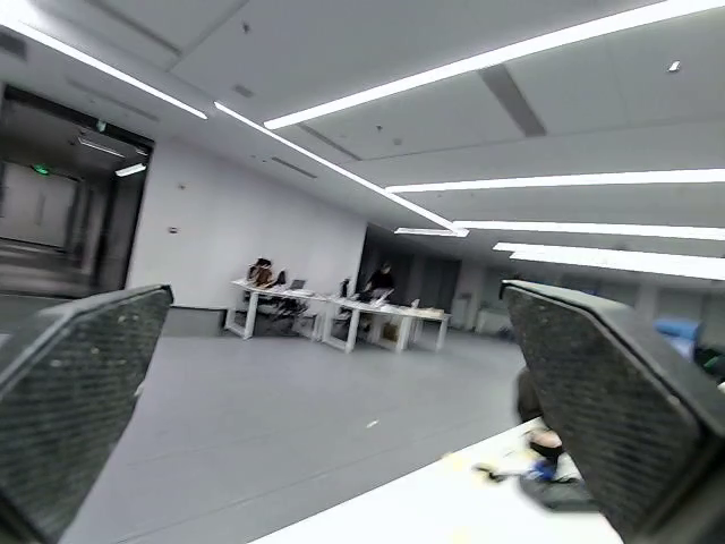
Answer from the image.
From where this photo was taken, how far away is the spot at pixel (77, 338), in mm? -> 60 mm
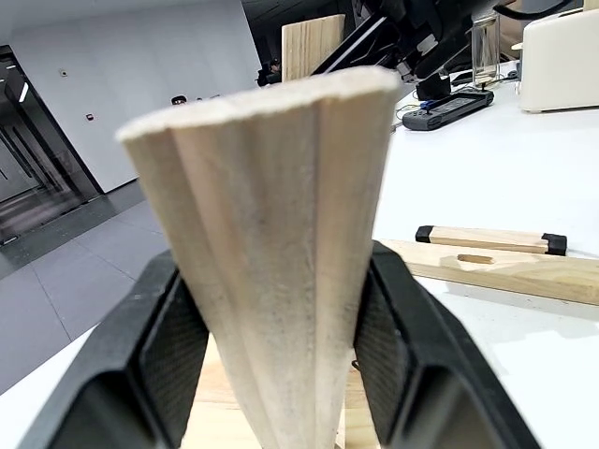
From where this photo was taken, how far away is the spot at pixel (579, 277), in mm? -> 216 mm
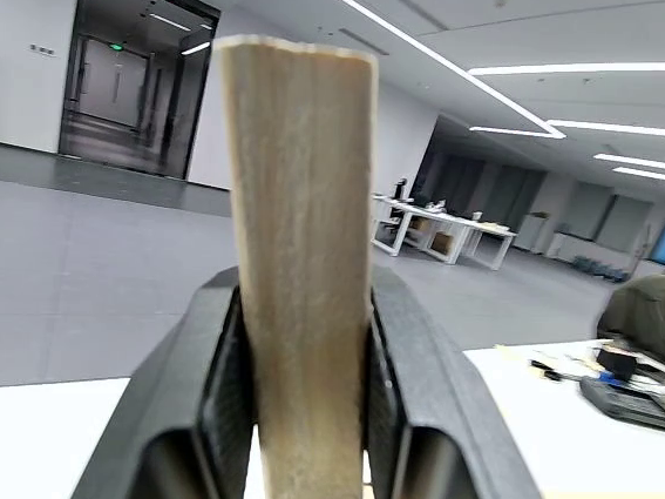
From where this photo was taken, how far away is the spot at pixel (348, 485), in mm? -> 78 mm
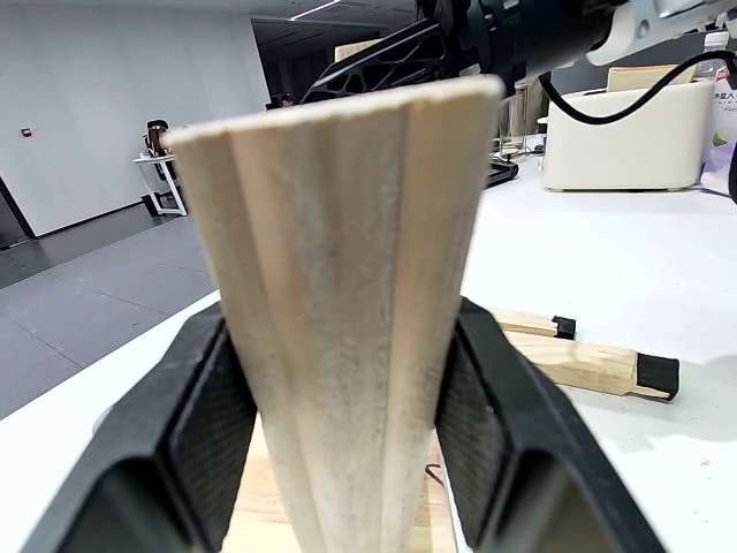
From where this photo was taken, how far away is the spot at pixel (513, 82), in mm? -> 188 mm
